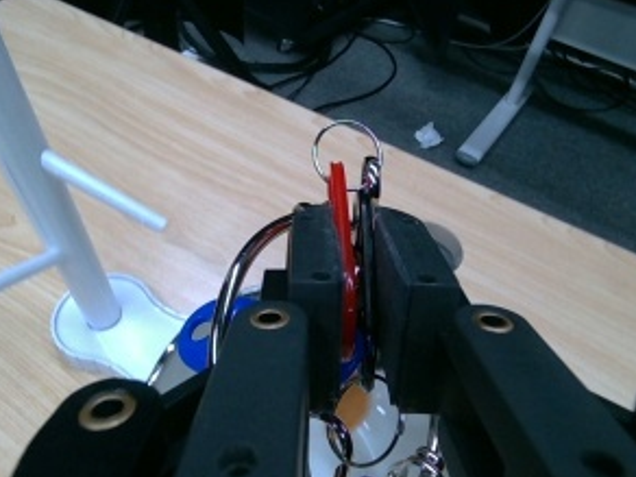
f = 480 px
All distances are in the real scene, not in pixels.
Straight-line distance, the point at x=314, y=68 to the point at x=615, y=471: 165 centimetres.
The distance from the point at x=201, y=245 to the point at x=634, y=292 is 30 centimetres.
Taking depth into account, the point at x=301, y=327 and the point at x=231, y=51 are 153 centimetres apart.
